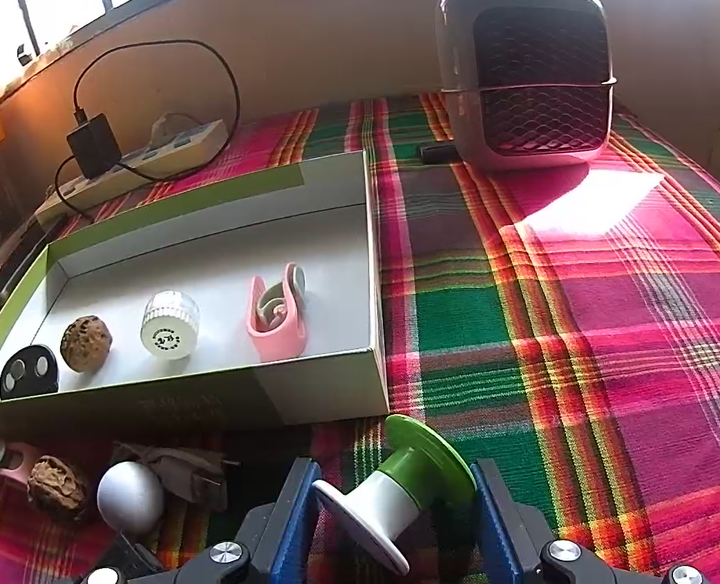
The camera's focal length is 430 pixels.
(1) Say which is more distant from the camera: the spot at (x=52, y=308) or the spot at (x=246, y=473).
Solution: the spot at (x=52, y=308)
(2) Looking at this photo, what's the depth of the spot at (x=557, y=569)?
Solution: 6.1cm
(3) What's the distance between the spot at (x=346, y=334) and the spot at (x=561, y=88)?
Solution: 20.0cm
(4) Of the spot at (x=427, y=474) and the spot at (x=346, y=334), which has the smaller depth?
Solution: the spot at (x=427, y=474)
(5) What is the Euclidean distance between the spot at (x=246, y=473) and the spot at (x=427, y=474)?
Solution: 6.9cm
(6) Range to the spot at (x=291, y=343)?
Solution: 16.4cm
